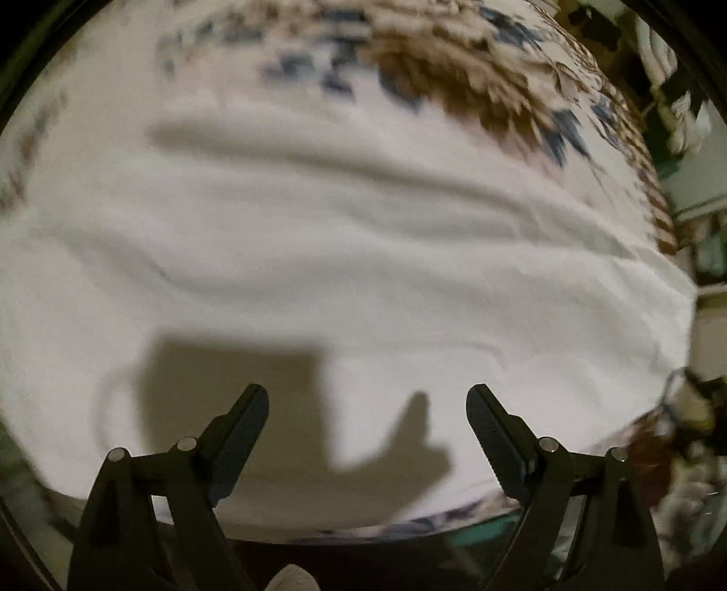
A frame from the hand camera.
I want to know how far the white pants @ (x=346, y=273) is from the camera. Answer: 10.6 centimetres or so.
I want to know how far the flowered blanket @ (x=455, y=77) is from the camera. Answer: 12.2 centimetres or so.
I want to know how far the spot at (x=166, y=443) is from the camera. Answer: 8.6 centimetres or so.
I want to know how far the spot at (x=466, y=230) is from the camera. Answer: 11.8 centimetres or so.
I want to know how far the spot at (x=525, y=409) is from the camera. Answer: 11.7 centimetres or so.
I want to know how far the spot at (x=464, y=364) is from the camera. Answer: 11.3 centimetres or so.
